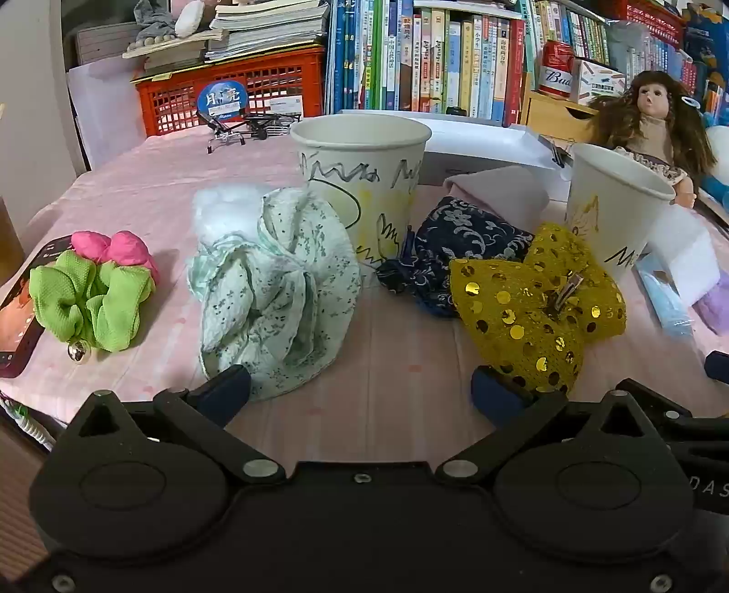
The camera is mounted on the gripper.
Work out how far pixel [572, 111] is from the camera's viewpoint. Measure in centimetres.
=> Estimated at 50.6 cm.
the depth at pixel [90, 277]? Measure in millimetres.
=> 160 mm.
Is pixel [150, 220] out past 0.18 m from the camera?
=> yes
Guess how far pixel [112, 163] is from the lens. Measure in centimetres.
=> Its depth is about 45.3 cm.
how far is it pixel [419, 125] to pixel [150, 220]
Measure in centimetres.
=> Straight line: 25.7 cm.
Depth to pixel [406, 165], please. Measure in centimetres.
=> Depth: 15.8 cm.
